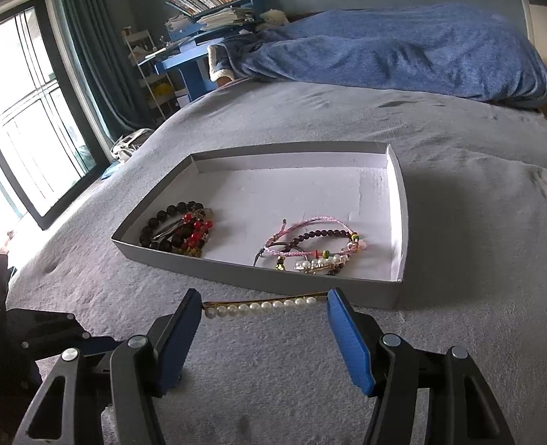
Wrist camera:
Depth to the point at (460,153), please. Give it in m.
Depth: 0.290m.
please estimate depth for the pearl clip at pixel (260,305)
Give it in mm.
Close to 115mm.
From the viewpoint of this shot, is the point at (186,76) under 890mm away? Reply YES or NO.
NO
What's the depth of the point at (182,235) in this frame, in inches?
It's about 10.1in away.
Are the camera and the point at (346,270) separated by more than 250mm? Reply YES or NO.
NO
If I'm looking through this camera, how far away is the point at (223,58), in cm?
85.6cm, roughly.
